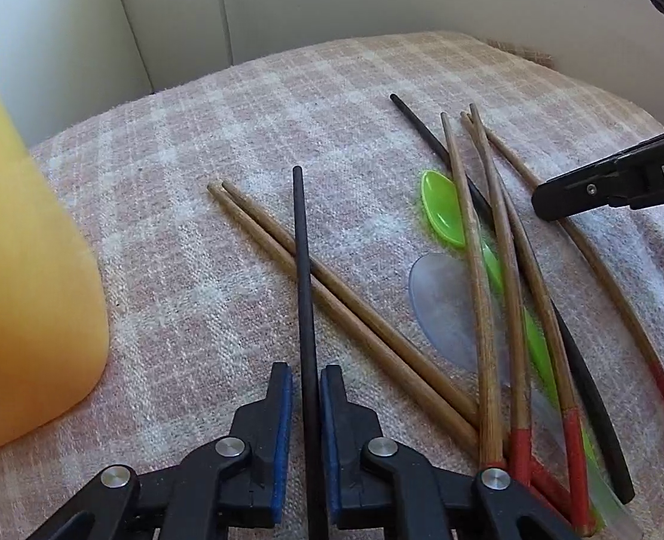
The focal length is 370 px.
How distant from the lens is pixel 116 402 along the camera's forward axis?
0.367ft

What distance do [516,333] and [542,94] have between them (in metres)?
0.20

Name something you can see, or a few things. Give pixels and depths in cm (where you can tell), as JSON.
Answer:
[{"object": "clear spoon", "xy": [445, 306]}, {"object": "black chopstick", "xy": [306, 288], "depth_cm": 13.4}, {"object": "green spoon", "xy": [445, 204], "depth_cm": 15.7}]

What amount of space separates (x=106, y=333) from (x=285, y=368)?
76 mm

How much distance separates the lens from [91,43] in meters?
0.32

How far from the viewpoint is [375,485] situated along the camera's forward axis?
0.07m

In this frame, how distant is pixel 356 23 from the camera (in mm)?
328

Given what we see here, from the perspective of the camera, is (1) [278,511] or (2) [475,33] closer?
(1) [278,511]

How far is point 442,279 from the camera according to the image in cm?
14.1

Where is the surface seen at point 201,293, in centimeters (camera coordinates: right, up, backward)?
(-5.0, -0.9, -13.6)

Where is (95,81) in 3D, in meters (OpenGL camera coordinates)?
(-0.291, 0.243, -0.350)

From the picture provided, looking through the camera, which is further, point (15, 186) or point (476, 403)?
point (476, 403)

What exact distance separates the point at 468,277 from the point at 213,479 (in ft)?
0.39

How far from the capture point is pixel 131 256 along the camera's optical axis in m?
0.14

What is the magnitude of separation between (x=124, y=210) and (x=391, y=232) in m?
0.13

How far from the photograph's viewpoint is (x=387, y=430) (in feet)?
0.36

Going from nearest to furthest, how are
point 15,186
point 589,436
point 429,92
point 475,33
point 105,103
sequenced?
point 15,186, point 589,436, point 429,92, point 475,33, point 105,103

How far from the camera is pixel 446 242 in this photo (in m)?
0.15
